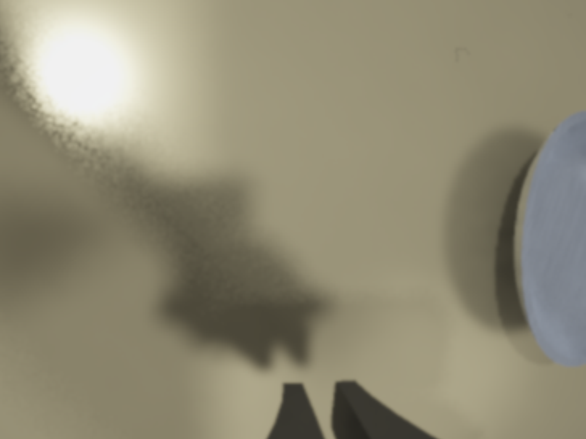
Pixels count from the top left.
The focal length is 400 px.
Pixel (371, 200) appears at a camera distance of 11.4 cm.
The distance of the bowl at (581, 238) from pixel (371, 200) is about 9.5 cm.
Measured from the camera, the farther of pixel (216, 16) and the bowl at (581, 238) is the bowl at (581, 238).
The distance from the camera to pixel (221, 92) is 10.4 cm.
